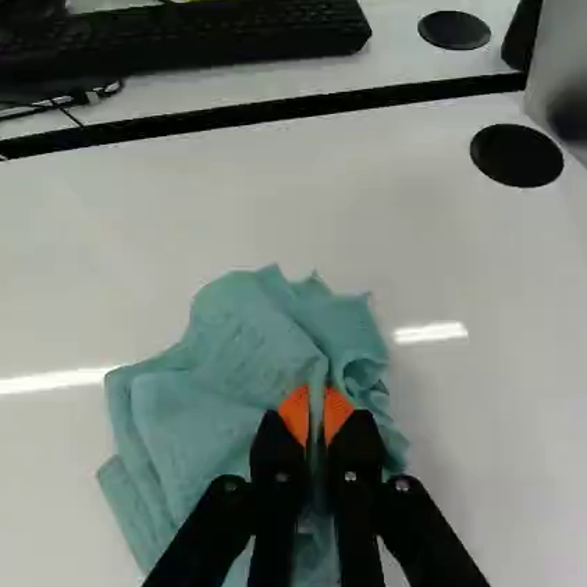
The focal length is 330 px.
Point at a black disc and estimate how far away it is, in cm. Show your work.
Location: (516, 156)
Edge pixels: (471, 147), (563, 165)
Size in pixels = √((563 − 471)² + (165 − 147)²) = 94 px
Physical size ≈ 9.0 cm
Distance from the camera = focal length × physical size ÷ size in pixels = 330 × 9.0 ÷ 94 = 31.6 cm
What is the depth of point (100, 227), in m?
0.30
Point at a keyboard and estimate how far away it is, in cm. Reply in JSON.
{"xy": [175, 36], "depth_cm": 36.2}
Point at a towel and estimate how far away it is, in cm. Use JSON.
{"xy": [223, 394], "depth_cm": 19.3}
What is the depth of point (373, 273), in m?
0.28
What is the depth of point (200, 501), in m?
0.12
